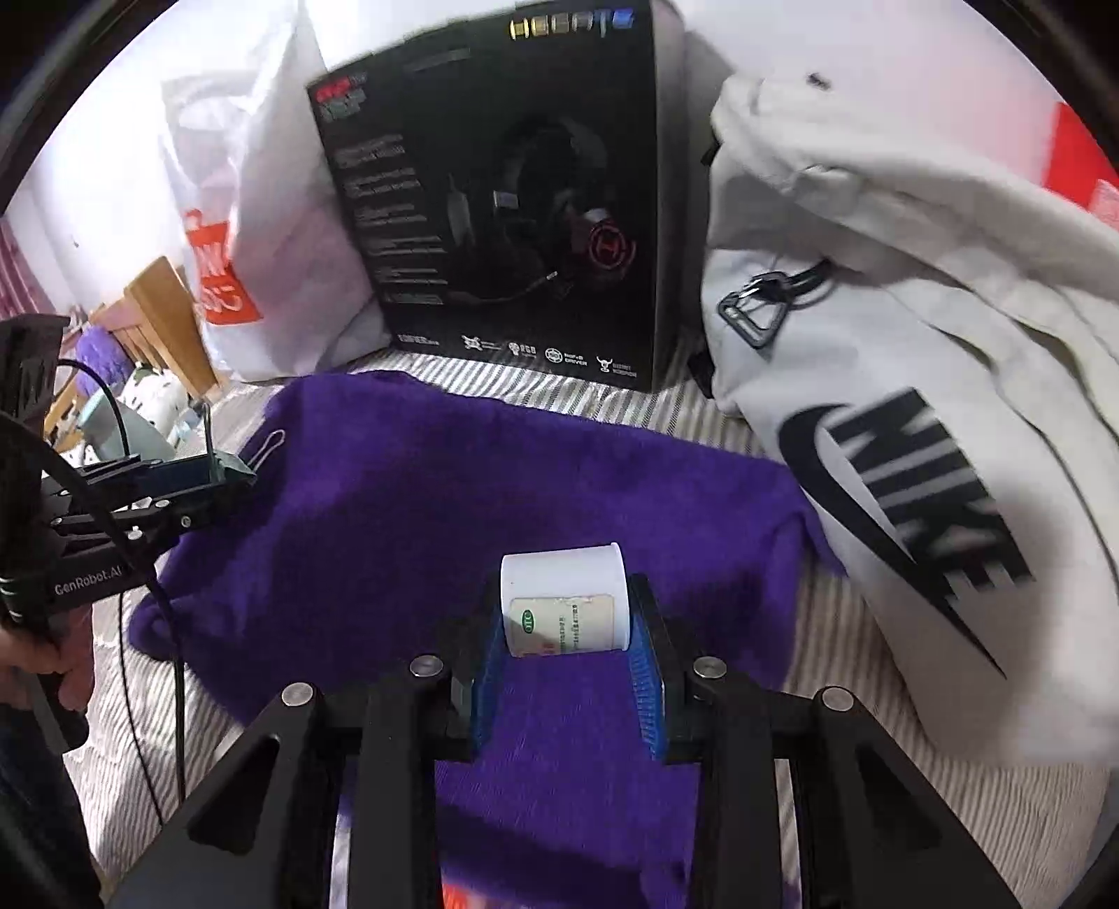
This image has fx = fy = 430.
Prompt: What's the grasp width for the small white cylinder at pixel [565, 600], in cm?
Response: 2.9

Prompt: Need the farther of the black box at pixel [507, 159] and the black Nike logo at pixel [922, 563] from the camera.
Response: black box

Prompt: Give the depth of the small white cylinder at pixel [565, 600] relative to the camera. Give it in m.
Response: 0.096

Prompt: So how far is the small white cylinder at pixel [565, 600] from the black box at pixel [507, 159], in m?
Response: 0.204

